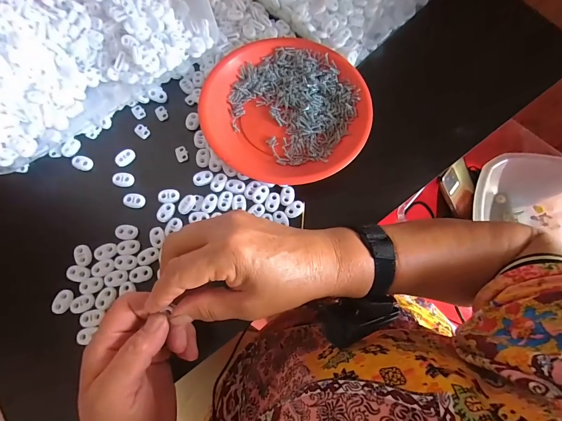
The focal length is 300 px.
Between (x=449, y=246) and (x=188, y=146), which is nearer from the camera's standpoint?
(x=449, y=246)

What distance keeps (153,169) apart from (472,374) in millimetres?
349

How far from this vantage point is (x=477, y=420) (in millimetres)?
155

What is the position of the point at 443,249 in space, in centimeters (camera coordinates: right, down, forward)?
(13.8, 3.3, 25.9)

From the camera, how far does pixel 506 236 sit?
26.3 cm

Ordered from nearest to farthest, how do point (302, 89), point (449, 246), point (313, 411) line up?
point (313, 411) → point (449, 246) → point (302, 89)

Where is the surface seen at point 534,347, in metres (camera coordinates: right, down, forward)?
(0.157, 0.085, 0.188)

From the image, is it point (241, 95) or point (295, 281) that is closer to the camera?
point (295, 281)

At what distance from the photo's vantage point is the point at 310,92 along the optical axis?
1.215ft

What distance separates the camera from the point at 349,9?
409mm

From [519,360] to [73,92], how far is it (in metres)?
0.472

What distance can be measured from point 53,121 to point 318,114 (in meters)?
0.298

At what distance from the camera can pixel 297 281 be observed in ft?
0.683

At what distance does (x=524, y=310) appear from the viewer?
21.1cm

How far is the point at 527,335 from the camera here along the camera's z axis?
0.197 m

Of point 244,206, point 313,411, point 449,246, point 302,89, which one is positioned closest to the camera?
point 313,411

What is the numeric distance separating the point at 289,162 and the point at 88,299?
251 mm

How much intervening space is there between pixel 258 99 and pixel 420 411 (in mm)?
341

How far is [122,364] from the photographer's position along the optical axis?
19.6 centimetres

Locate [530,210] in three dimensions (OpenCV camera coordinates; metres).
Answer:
(0.465, 0.000, 0.568)

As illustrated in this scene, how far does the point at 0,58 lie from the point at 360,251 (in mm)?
421

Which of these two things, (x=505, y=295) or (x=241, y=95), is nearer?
(x=505, y=295)

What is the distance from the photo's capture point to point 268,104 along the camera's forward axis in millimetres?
375
